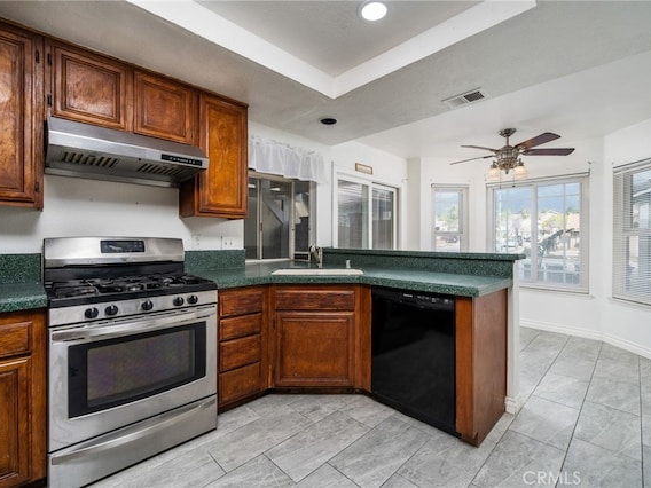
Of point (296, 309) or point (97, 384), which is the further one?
point (296, 309)

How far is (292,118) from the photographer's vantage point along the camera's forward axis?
3.01 metres

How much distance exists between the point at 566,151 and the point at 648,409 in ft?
8.04

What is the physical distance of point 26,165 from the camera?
181 centimetres

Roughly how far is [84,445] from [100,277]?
963mm

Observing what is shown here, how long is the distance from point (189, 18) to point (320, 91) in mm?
973

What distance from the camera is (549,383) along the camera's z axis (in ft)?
8.69

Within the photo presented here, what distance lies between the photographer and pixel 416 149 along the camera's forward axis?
4.60 meters

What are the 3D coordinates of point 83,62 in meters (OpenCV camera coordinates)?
(-1.43, -1.07, 1.96)

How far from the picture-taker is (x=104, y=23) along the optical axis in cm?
174

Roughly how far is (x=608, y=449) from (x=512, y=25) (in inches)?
94.4

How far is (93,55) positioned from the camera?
6.52ft

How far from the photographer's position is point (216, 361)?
212 cm

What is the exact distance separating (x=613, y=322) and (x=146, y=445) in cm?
483

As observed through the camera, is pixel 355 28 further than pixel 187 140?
No

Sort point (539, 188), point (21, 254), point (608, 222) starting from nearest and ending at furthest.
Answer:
point (21, 254) < point (608, 222) < point (539, 188)

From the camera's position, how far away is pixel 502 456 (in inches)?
69.2

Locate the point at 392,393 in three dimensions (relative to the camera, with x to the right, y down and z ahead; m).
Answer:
(0.47, 1.05, 2.24)

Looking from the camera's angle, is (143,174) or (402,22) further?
(143,174)

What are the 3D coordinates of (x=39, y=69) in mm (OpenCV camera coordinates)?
(-1560, -956, 1828)

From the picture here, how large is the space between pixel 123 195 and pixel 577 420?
349cm

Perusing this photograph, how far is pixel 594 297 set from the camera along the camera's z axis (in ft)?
13.0

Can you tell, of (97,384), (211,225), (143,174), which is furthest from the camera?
(211,225)
